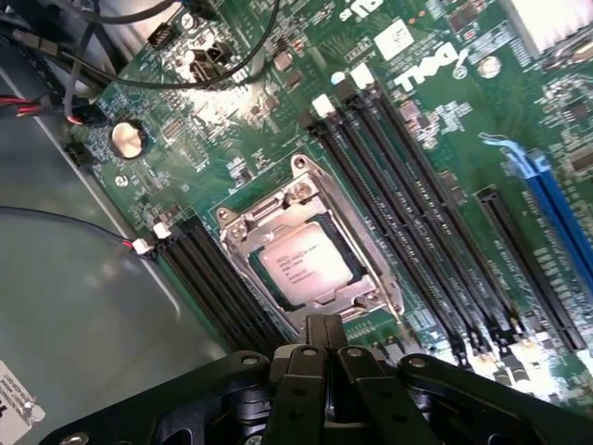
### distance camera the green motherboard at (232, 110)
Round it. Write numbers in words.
nineteen centimetres

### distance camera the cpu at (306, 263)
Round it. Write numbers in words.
twenty centimetres

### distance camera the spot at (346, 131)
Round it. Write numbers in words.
seventeen centimetres

